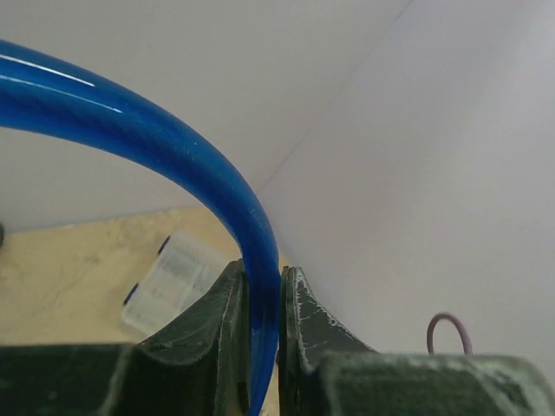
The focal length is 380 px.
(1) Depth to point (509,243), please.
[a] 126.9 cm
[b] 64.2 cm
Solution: [b] 64.2 cm
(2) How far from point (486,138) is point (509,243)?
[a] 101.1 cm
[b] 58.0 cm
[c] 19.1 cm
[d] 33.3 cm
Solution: [c] 19.1 cm
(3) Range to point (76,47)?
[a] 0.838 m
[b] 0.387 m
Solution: [b] 0.387 m
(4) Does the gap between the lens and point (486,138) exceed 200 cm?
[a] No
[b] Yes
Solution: [a] No
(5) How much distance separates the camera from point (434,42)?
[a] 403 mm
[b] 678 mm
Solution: [b] 678 mm
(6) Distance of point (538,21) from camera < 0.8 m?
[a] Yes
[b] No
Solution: [a] Yes
